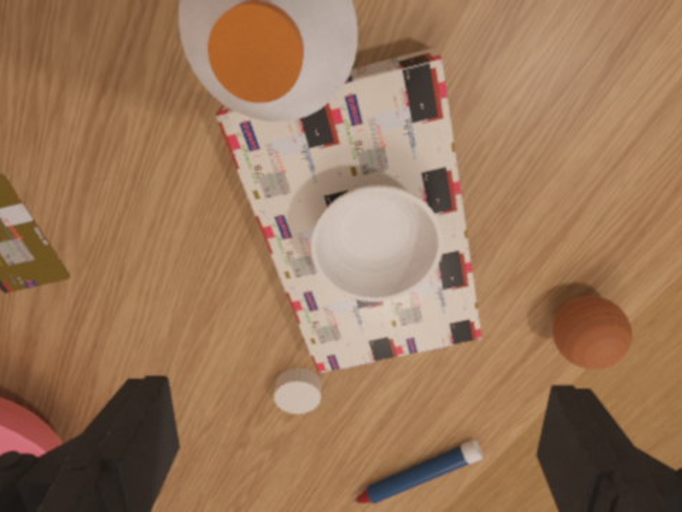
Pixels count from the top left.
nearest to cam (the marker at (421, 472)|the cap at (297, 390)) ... The cap.
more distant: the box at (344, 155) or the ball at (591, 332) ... The ball.
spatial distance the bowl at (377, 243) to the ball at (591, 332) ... 17.2 cm.
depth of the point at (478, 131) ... 32.3 cm.
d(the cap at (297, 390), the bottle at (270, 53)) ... 31.7 cm.
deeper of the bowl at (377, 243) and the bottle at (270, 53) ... The bowl.
